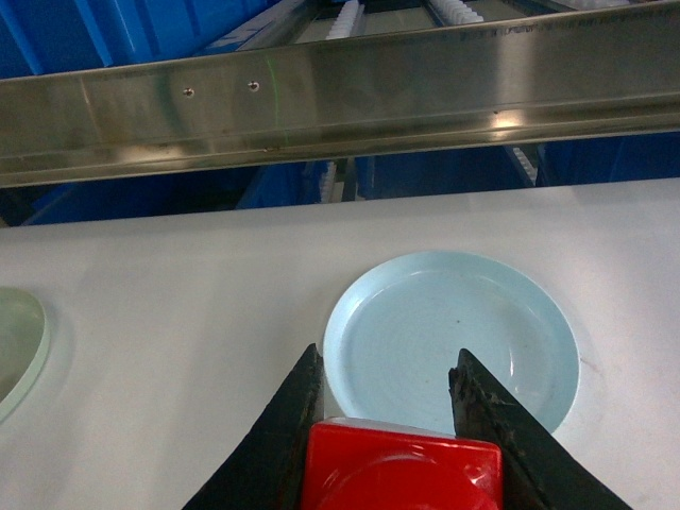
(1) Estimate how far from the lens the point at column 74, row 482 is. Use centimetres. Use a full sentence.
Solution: The estimated depth of the point at column 74, row 482 from the camera is 30 cm.
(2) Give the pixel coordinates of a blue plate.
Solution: column 453, row 340
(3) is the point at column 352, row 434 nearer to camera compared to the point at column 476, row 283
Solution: Yes
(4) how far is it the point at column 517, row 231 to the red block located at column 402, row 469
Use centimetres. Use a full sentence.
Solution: A straight line from the point at column 517, row 231 to the red block located at column 402, row 469 would be 39 cm long.
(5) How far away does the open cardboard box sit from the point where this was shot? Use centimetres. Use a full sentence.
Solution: I can't answer that: there isn't an open cardboard box in the photo.
